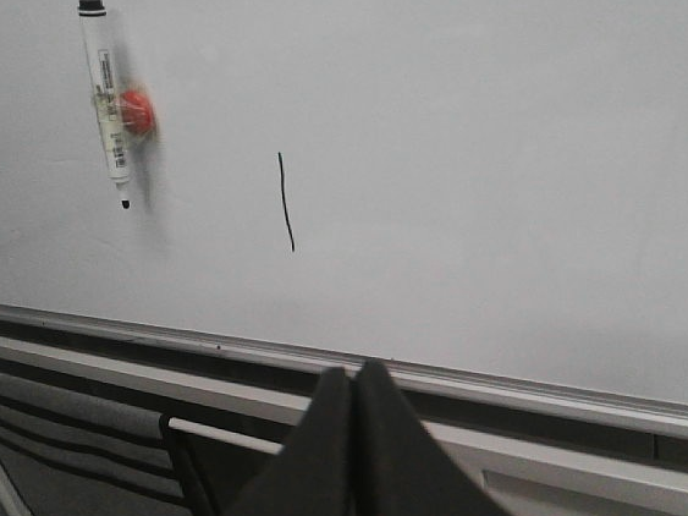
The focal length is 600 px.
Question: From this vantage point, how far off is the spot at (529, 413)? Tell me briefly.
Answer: Somewhere near 365 mm.

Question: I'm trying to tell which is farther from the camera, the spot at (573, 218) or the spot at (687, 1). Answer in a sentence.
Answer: I think the spot at (573, 218).

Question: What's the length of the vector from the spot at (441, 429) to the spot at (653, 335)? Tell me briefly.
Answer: Close to 158 mm.

